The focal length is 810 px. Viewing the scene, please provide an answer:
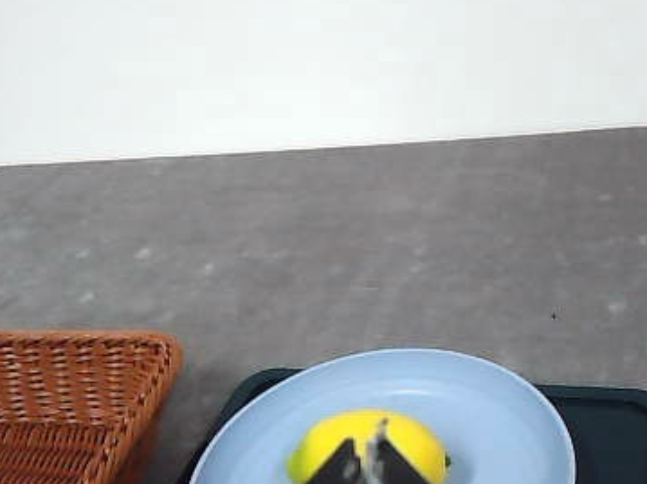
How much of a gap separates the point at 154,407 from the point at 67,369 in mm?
98

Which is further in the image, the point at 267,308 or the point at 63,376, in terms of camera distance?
the point at 267,308

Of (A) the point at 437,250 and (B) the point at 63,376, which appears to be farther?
(A) the point at 437,250

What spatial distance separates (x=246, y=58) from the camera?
32.43 inches

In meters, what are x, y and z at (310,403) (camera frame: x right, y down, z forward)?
(-0.008, 0.095, 0.472)

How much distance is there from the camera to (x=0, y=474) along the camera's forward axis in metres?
0.502

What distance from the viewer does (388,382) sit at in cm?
47.5

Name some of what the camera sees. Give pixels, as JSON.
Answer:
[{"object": "lemon", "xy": [408, 447]}]

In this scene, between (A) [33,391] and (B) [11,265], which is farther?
(B) [11,265]

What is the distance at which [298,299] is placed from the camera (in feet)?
2.006

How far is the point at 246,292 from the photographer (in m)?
0.637

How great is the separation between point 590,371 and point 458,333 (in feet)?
0.304

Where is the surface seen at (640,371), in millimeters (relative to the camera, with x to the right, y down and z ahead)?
(187, 76, 467)

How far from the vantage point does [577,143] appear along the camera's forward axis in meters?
0.735

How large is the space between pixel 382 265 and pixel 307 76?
26.4 cm

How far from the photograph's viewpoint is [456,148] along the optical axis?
30.57 inches

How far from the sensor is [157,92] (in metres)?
0.874

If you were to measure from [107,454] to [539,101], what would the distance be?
517 mm
